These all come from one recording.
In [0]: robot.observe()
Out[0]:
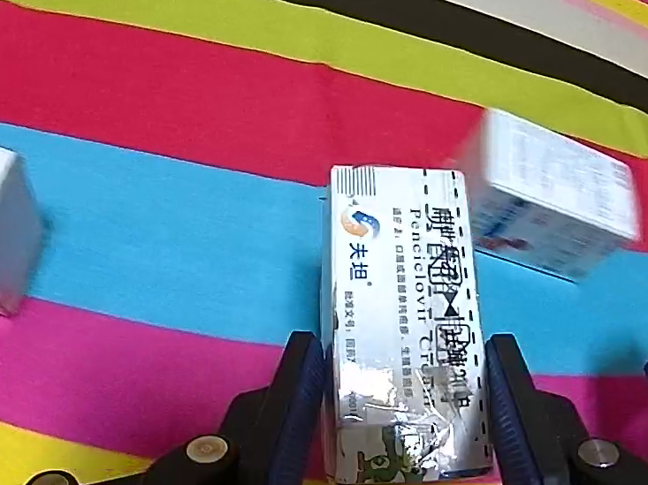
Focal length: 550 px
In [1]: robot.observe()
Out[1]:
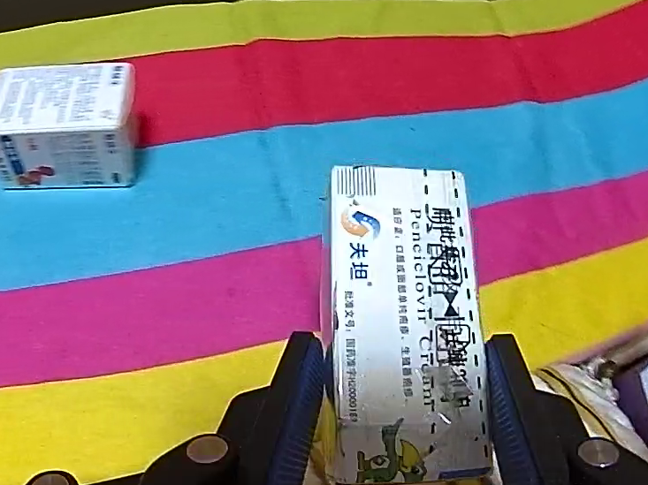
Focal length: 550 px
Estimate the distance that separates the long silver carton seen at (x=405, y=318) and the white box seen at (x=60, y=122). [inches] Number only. 6.5
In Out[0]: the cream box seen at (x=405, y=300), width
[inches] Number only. 1.3
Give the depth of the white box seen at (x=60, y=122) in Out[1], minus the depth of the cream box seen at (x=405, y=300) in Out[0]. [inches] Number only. 2.8
